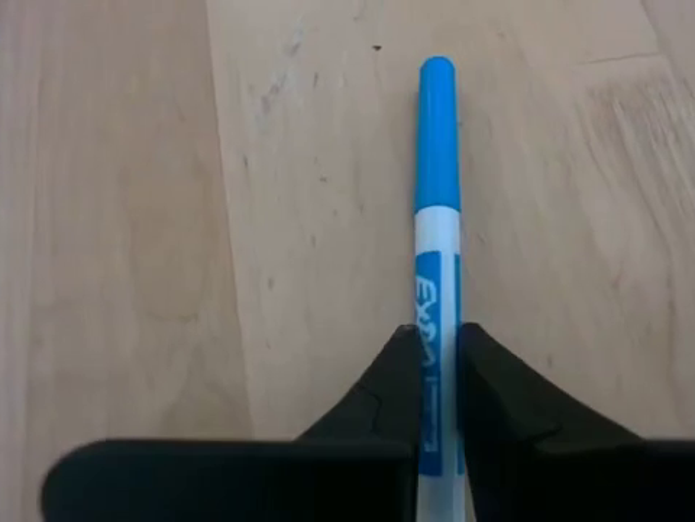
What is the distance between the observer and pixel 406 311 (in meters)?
0.08

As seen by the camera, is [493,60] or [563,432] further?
[493,60]

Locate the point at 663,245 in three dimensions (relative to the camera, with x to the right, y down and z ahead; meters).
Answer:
(0.065, -0.003, 0.091)

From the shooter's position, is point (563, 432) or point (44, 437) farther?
point (44, 437)

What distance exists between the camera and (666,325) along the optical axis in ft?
0.29

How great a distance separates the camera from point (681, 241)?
9.1 cm

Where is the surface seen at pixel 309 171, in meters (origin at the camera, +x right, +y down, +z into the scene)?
(-0.007, -0.017, 0.089)

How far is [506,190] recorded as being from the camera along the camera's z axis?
0.306 feet

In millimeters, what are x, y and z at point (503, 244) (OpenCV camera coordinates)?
(31, -3, 91)

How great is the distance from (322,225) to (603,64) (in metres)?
0.07

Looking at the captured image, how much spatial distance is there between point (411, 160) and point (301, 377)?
4.6cm

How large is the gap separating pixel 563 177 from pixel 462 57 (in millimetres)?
34

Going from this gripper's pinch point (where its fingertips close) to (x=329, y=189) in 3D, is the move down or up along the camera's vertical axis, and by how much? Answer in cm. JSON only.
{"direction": "up", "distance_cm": 3.3}

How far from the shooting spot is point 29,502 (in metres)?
0.08

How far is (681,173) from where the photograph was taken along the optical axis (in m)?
0.10

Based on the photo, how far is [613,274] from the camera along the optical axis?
0.09 meters

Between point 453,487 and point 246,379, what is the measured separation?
0.129 ft

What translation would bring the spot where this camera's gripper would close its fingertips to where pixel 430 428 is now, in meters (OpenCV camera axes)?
(-0.007, 0.007, -0.034)

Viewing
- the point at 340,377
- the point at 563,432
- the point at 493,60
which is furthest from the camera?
the point at 493,60

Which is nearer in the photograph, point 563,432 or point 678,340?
point 563,432

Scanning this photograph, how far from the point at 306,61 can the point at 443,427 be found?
0.243 feet

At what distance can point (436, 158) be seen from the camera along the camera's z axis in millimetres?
82

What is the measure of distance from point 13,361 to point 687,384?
0.12 meters

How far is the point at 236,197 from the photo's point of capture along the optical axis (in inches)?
3.45

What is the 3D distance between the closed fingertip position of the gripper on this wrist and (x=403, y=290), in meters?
0.03

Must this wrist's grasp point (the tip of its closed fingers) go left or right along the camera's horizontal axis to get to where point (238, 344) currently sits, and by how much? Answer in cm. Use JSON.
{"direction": "left", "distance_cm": 3.9}

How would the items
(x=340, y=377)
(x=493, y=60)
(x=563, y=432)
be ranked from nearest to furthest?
(x=563, y=432) → (x=340, y=377) → (x=493, y=60)
